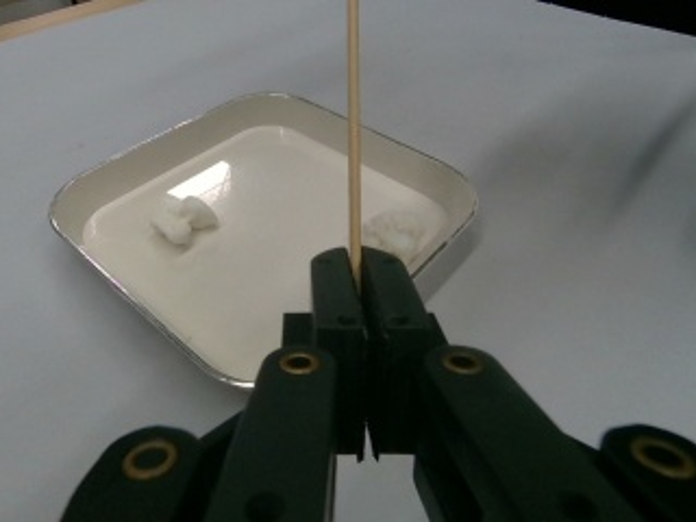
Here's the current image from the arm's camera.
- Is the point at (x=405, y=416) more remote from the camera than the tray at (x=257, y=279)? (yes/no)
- no
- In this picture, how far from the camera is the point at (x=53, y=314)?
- Roughly 0.177 m from the viewpoint.
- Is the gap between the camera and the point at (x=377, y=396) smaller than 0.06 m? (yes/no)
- no
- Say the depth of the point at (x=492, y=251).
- It's roughly 0.222 m from the lens.
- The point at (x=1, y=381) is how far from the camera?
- Roughly 0.156 m from the viewpoint.
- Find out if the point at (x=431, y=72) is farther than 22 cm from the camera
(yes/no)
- yes
